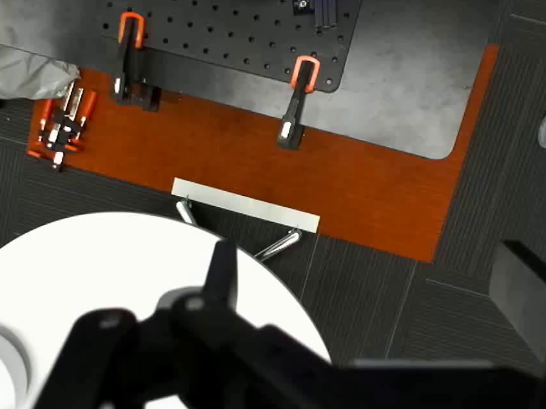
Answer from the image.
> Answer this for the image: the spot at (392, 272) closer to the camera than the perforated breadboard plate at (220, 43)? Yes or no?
No.
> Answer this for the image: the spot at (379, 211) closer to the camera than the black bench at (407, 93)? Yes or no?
No.
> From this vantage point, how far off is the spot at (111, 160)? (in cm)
147.6 centimetres or so.
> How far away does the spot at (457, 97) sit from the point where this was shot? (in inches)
22.7 inches from the camera.
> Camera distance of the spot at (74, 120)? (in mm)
Roughly 1458 millimetres from the viewpoint.
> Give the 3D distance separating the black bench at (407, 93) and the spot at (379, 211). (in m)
Straight line: 0.884 metres.
